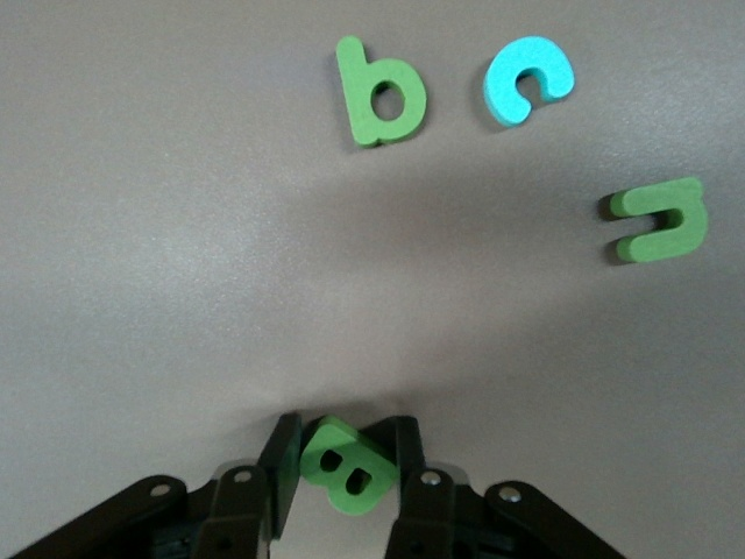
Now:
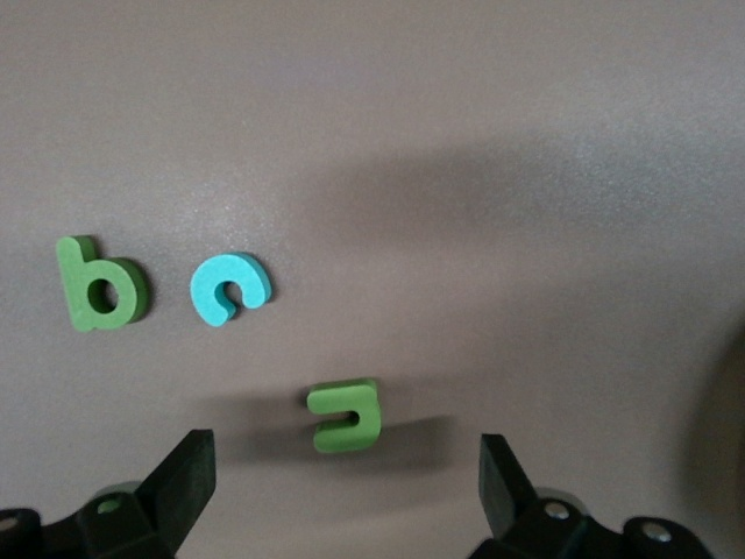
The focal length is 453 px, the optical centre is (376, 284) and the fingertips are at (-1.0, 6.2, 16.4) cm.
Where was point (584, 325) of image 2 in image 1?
out of view
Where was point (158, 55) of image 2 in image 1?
out of view
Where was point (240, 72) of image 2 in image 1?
out of view
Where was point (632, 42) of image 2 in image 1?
out of view
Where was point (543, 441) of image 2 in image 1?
out of view
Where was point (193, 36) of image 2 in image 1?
out of view
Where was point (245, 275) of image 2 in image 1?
[550, 58]
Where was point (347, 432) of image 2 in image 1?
[668, 235]
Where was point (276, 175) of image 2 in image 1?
out of view
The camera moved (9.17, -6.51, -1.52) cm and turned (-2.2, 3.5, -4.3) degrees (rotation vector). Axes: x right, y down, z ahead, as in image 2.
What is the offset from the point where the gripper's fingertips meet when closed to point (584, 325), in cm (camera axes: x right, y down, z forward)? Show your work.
Match in image 1: out of view, so can't triangulate
Depth by eye ≈ 15.9 cm
Right of the camera = (x - centre x) · depth / focal length = (584 - 376) · 15.9 / 453 = 7.3 cm
Down from the camera = (y - centre y) · depth / focal length = (325 - 284) · 15.9 / 453 = 1.4 cm
Offset = (right, down, depth) - fingertips = (7.3, 1.4, 15.9) - (-1.0, 6.2, 16.4) = (8.3, -4.8, -0.5) cm
Between the fingers? no
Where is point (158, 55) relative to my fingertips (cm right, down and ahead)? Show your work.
Match in image 1: out of view, so can't triangulate
Depth by eye ≈ 14.6 cm
Right of the camera = (x - centre x) · depth / focal length = (158 - 376) · 14.6 / 453 = -7.0 cm
Down from the camera = (y - centre y) · depth / focal length = (55 - 284) · 14.6 / 453 = -7.4 cm
Offset = (right, down, depth) - fingertips = (-7.0, -7.4, 14.6) - (-1.0, 6.2, 16.4) = (-6.0, -13.6, -1.8) cm
Between the fingers? no
